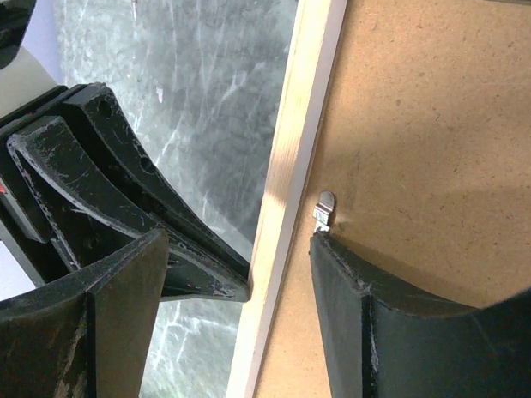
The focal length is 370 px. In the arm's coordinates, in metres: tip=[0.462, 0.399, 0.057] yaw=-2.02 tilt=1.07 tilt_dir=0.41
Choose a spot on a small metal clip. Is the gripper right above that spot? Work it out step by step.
Small metal clip: at (326, 201)
Going straight down, the gripper lands at: (277, 227)
Gap right in the picture ≈ 0.019 m
Gap up in the picture ≈ 0.015 m
Picture right, in the arm's axes = (cos(yaw), sin(yaw)) = (cos(-2.02), sin(-2.02)) = (-0.434, -0.901)
Picture up, in the arm's axes = (-sin(yaw), cos(yaw)) = (0.901, -0.434)
Move = gap right × picture right + gap up × picture up = 0.019 × (-0.434, -0.901) + 0.015 × (0.901, -0.434) = (0.005, -0.024) m
Goal = tip + move = (0.462, 0.399) + (0.005, -0.024) = (0.467, 0.375) m
Length of the move = √(0.005² + (-0.024)²) = 0.025 m
Lined up (within 0.02 m)? 0.025 ≥ 0.02, so no
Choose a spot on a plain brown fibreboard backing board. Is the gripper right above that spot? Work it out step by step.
Plain brown fibreboard backing board: at (462, 153)
Going straight down, the gripper lands at: (277, 227)
Gap right in the picture ≈ 0.068 m
Gap up in the picture ≈ 0.039 m
Picture right, in the arm's axes = (cos(yaw), sin(yaw)) = (cos(-2.02), sin(-2.02)) = (-0.434, -0.901)
Picture up, in the arm's axes = (-sin(yaw), cos(yaw)) = (0.901, -0.434)
Move = gap right × picture right + gap up × picture up = 0.068 × (-0.434, -0.901) + 0.039 × (0.901, -0.434) = (0.006, -0.078) m
Goal = tip + move = (0.462, 0.399) + (0.006, -0.078) = (0.468, 0.321) m
Length of the move = √(0.006² + (-0.078)²) = 0.078 m
Lined up (within 0.02 m)? 0.078 ≥ 0.02, so no
